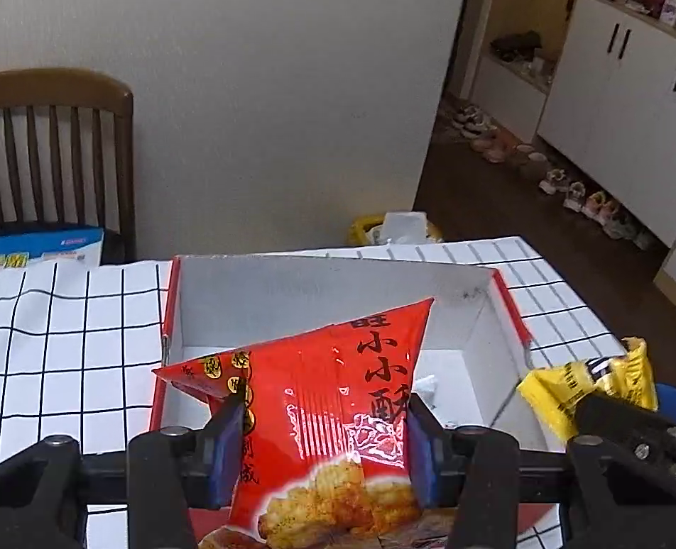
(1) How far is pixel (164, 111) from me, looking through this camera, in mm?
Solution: ~1076 millimetres
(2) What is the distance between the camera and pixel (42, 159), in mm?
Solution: ~1005 millimetres
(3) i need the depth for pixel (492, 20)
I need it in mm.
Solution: ~2712 millimetres
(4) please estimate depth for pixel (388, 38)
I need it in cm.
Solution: ~115.3 centimetres
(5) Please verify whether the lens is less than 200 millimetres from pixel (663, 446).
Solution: Yes
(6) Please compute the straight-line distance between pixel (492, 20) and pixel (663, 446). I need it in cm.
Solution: ~309.3 centimetres
